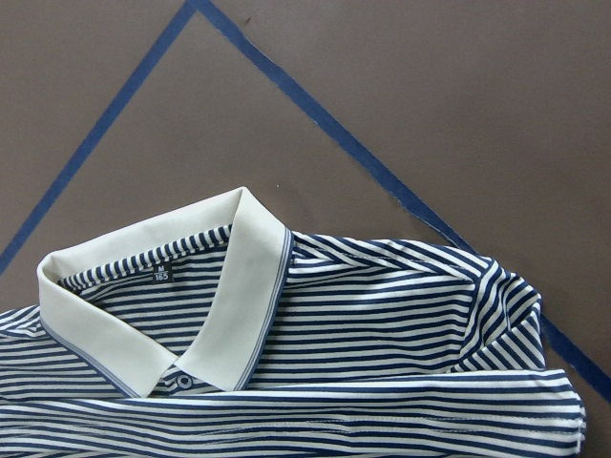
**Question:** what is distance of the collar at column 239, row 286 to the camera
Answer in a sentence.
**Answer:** The distance between the camera and the collar at column 239, row 286 comes out to 27.0 cm.

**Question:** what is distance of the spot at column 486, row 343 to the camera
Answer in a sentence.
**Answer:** The distance between the camera and the spot at column 486, row 343 comes out to 24.3 cm.

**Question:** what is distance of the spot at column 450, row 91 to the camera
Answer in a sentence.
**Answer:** The distance between the camera and the spot at column 450, row 91 comes out to 24.8 cm.

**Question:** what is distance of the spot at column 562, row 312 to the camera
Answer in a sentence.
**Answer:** The distance between the camera and the spot at column 562, row 312 comes out to 24.0 cm.

